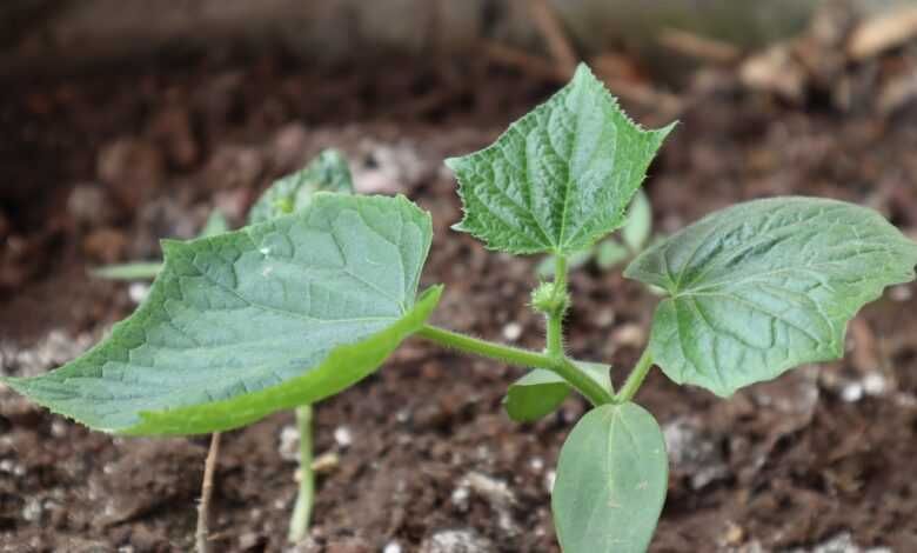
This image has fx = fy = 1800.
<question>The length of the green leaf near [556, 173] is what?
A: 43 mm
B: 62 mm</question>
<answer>A</answer>
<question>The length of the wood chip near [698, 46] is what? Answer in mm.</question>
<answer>26 mm</answer>
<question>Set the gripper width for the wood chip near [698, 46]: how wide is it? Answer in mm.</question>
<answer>7 mm</answer>
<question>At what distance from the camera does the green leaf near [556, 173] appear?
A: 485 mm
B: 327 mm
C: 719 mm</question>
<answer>B</answer>
